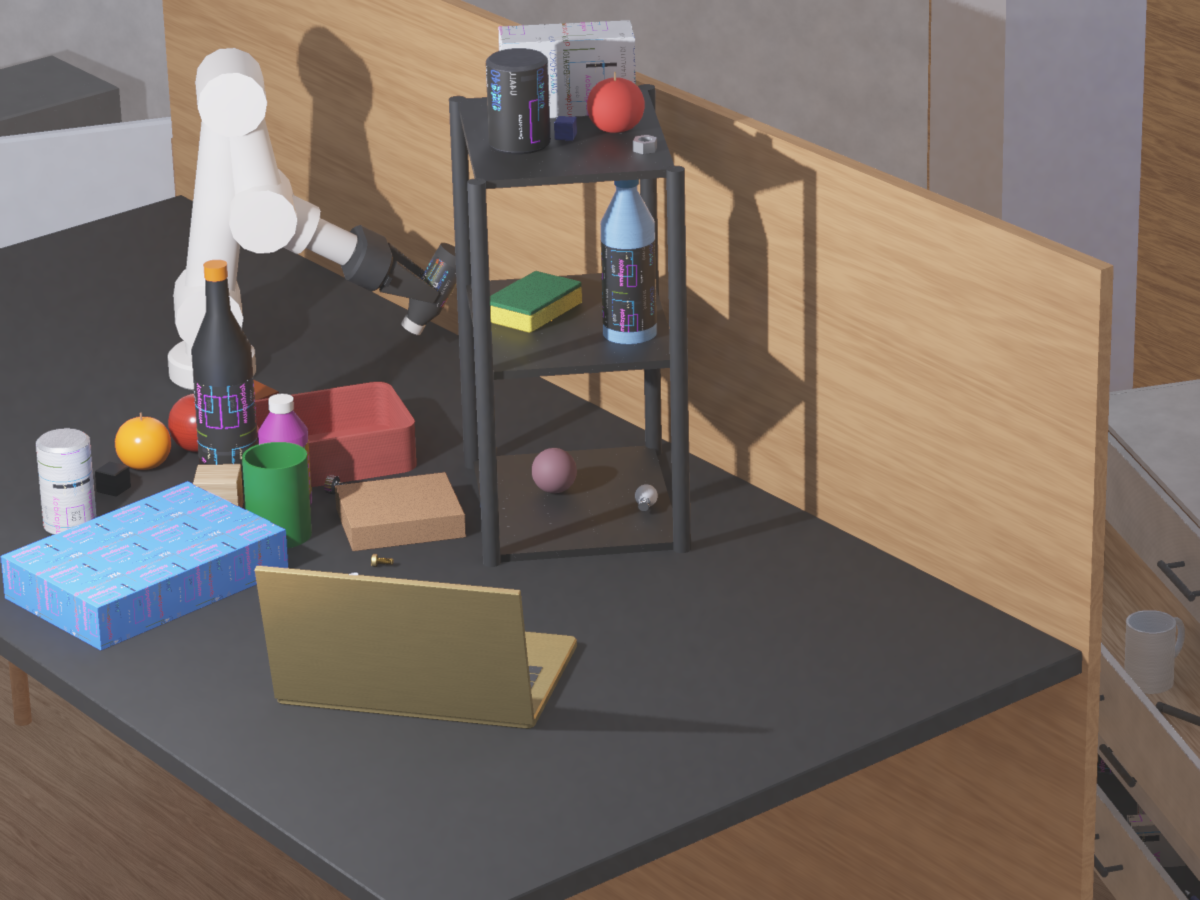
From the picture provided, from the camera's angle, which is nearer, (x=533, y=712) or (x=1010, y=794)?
(x=533, y=712)

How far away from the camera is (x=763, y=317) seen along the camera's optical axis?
16.323 feet

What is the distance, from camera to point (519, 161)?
475.4cm

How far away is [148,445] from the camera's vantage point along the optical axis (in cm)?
513.7

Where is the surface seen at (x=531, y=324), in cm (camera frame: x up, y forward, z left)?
(15.3, 490.1, 8.3)

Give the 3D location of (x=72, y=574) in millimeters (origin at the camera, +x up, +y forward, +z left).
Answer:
(-148, 4785, 627)

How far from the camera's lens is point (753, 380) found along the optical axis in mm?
5029

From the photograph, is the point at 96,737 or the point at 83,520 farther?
the point at 96,737

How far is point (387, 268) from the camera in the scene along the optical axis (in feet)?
17.541

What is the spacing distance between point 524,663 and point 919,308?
2.169 ft

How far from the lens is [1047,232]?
5.879 meters

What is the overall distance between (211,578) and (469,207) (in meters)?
0.550

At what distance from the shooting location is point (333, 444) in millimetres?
5103

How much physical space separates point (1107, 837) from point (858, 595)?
0.986 m

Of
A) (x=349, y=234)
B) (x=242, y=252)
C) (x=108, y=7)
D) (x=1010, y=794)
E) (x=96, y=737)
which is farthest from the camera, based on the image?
(x=108, y=7)

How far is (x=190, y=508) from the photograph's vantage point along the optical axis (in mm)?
4939

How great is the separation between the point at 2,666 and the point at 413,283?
5.182ft
